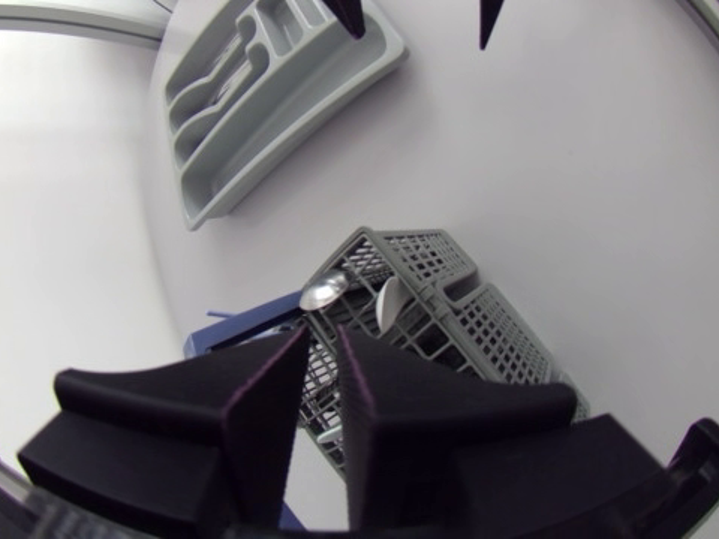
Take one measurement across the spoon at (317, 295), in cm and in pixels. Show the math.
True size ≈ 2.9 cm
Opposite edges: (301, 308), (344, 276)
Apparent size = √((344 − 301)² + (308 − 276)²) = 54 px
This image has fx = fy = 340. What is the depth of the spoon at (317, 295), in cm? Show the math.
Depth = focal length × true size ÷ apparent size = 340 × 2.9 ÷ 54 = 18.3 cm
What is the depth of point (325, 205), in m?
0.357
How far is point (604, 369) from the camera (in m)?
0.192
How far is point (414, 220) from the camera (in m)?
0.295
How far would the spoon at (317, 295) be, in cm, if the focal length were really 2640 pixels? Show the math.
Depth = focal length × true size ÷ apparent size = 2640 × 2.9 ÷ 54 = 141.8 cm
